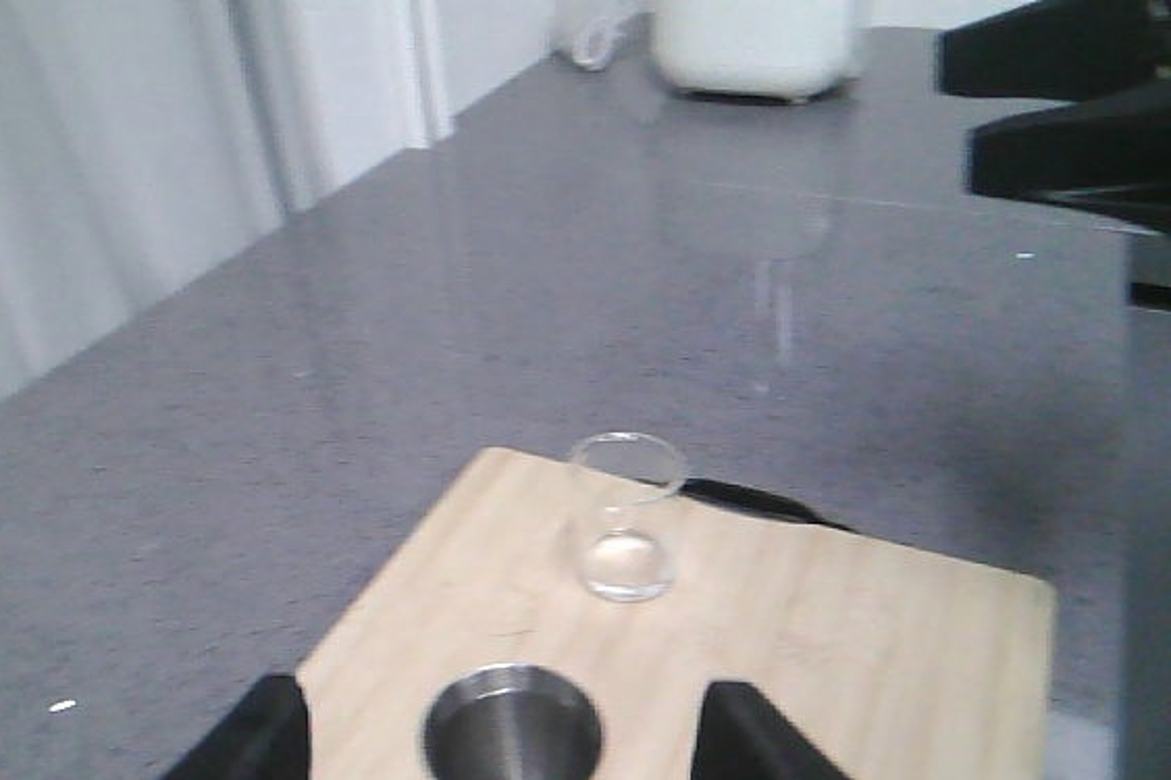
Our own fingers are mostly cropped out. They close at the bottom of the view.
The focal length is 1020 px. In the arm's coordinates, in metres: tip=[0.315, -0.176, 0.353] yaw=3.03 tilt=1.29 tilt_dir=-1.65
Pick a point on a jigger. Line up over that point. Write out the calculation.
Jigger: at (512, 733)
Going straight down, the gripper lands: below the image
Offset right in the image ≈ -0.008 m
Offset up in the image ≈ 0.097 m
Image right, in the arm's axes = (cos(yaw), sin(yaw)) = (cos(3.03), sin(3.03)) = (-0.994, 0.111)
Image up, in the arm's axes = (-sin(yaw), cos(yaw)) = (-0.111, -0.994)
Move = offset right * image right + offset up * image up = -0.008 * (-0.994, 0.111) + 0.097 * (-0.111, -0.994) = (-0.003, -0.097) m
New position = tip + move = (0.315, -0.176) + (-0.003, -0.097) = (0.312, -0.273) m
Length of the move = sqrt((-0.003)^2 + (-0.097)^2) = 0.097 m
Lined up to begin with (within 0.02 m)? 0.097 >= 0.02, so no
